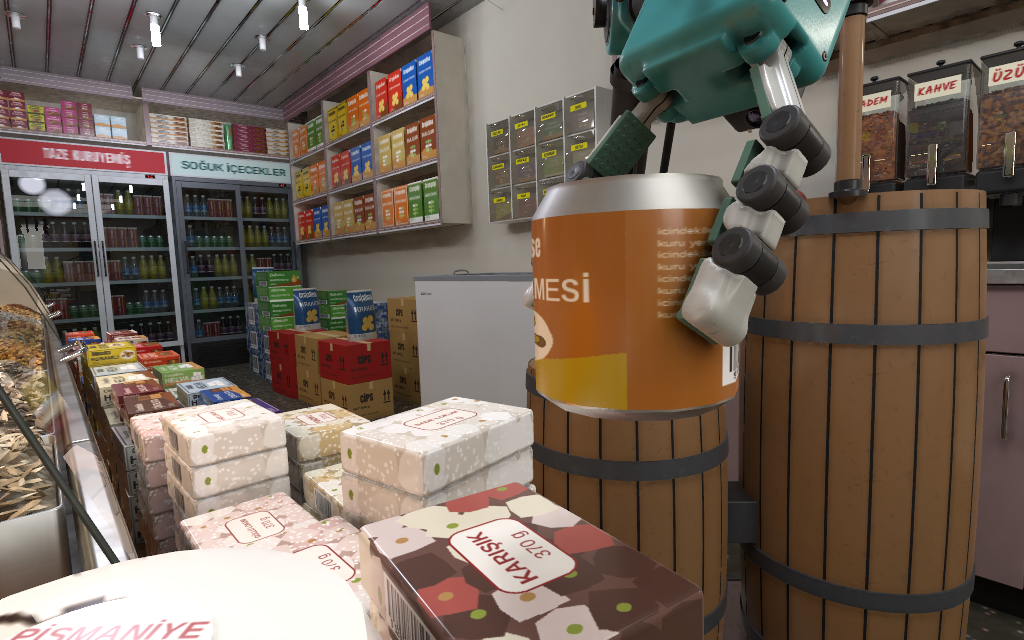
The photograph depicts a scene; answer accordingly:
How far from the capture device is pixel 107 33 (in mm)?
3798

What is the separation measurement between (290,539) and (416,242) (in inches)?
159.79

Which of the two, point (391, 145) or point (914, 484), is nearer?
point (914, 484)

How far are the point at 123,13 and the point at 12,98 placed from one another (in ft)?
5.913

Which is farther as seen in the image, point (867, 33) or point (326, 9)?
point (326, 9)

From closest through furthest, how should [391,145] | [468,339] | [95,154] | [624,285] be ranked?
[624,285] < [468,339] < [391,145] < [95,154]

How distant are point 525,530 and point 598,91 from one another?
2762mm

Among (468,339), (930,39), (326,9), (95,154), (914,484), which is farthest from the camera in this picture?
(95,154)

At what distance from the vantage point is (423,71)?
3.705m

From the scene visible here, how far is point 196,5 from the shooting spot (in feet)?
11.305

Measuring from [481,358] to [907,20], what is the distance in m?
2.125

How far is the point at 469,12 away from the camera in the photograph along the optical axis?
3.636 metres

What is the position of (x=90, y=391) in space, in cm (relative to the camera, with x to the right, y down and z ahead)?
(-120.5, 20.4, 156.2)

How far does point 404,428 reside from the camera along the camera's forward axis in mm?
514

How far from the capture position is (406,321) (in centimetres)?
374.8

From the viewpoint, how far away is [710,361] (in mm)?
199

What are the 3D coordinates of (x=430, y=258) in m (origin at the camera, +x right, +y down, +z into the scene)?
(-0.637, -0.481, 4.271)

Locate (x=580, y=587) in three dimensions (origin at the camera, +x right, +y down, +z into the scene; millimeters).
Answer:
(32, 124, 253)

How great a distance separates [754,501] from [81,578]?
1.035 m

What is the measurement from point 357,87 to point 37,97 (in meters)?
2.764

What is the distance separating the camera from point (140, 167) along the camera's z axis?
499.8cm

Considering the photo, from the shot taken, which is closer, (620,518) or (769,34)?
(769,34)

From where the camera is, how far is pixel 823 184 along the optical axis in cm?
211.5
